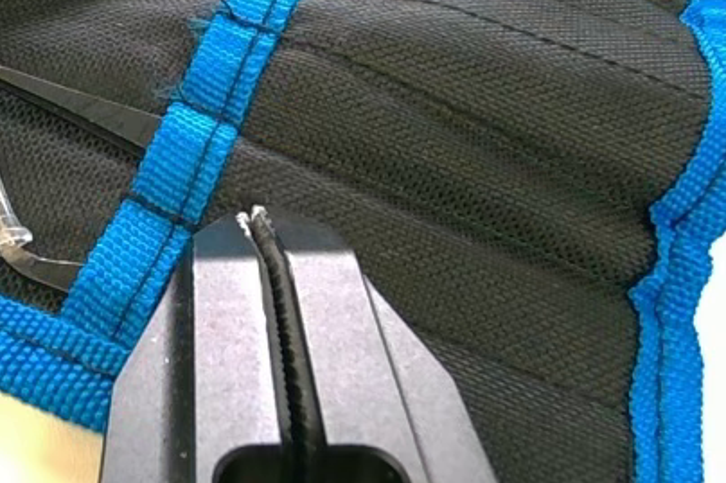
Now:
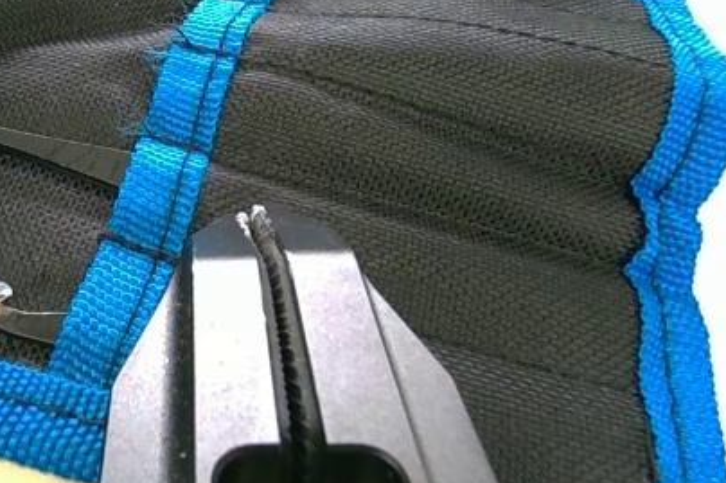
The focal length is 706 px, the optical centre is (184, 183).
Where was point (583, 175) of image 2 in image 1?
[599, 199]
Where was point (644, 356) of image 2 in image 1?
[637, 377]
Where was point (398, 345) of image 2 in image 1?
on the gripper
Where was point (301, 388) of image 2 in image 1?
on the gripper
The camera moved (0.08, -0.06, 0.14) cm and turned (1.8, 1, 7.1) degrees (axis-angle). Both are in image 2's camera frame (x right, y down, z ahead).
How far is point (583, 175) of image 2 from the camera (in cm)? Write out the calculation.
Same point in image 1: (599, 199)
Lens distortion: small
Without the rotation = (599, 199) rotated by (-1.8, -1, -7.1) degrees = (583, 171)
Shift in y = 171 − 175 = -4 px, too small to triangulate
Depth ≈ 11.7 cm
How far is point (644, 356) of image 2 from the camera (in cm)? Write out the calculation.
Same point in image 1: (637, 377)
Lens distortion: too large to triangulate
Depth ≈ 10.4 cm
